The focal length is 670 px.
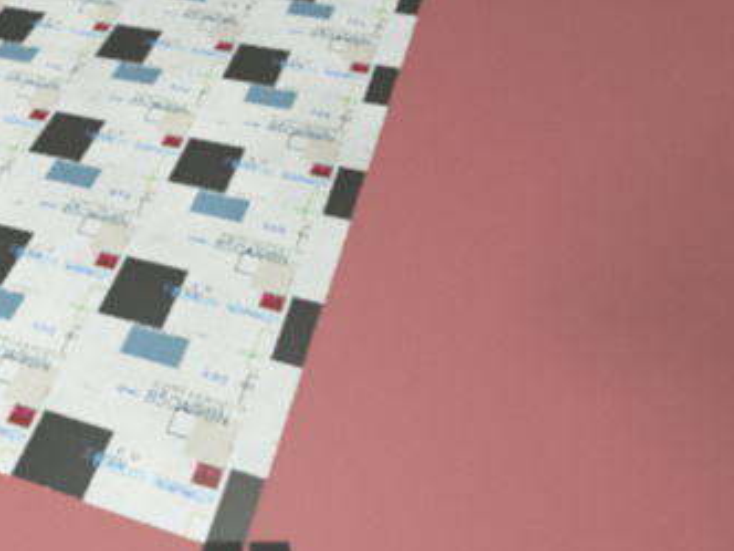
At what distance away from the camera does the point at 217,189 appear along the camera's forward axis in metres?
0.23

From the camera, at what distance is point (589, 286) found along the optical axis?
0.22 m

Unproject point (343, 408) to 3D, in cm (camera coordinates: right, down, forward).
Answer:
(-0.7, 3.7, 18.8)

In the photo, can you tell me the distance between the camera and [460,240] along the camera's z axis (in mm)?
226

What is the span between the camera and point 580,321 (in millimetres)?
211

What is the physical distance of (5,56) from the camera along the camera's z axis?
0.866ft

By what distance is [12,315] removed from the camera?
19.4 centimetres

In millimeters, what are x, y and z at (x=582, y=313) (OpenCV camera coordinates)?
(62, 11, 213)

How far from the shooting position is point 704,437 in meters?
0.19

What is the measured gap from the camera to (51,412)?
178mm

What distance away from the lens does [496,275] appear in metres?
0.22
